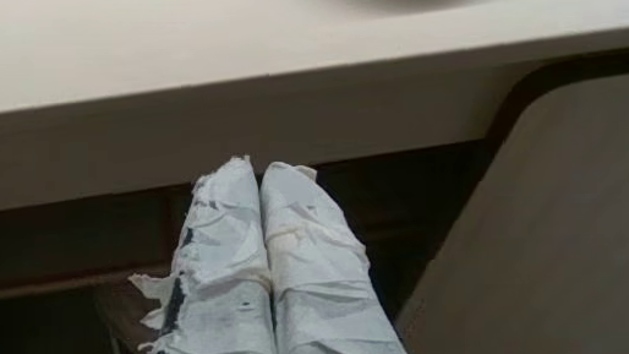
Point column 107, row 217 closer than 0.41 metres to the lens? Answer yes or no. no
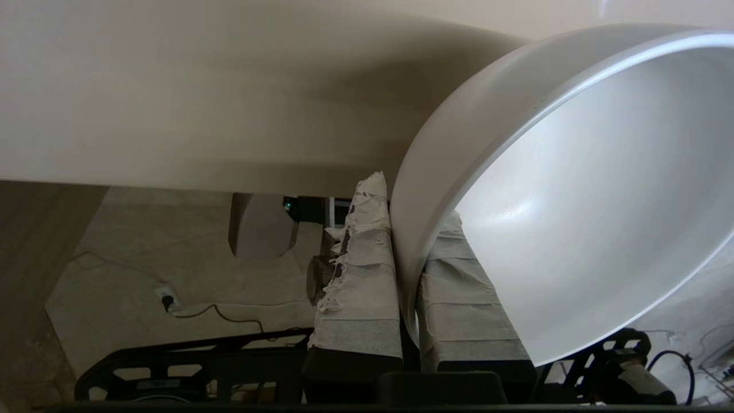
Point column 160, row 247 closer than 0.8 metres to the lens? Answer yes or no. no
